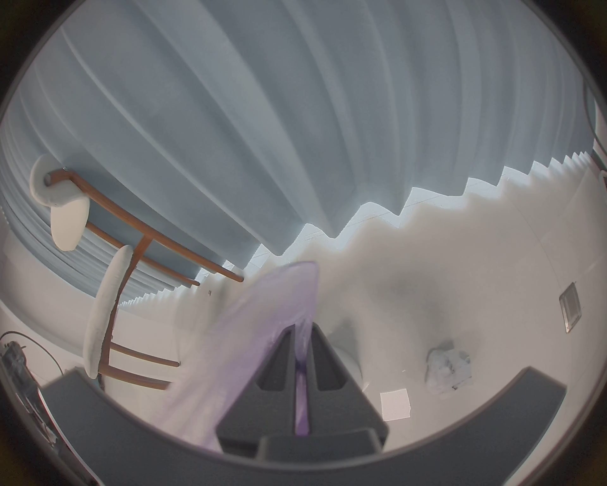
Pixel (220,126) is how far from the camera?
28 centimeters
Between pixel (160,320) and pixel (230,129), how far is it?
119 centimeters
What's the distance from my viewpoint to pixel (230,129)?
30 centimeters
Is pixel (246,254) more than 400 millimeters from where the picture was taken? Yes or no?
yes
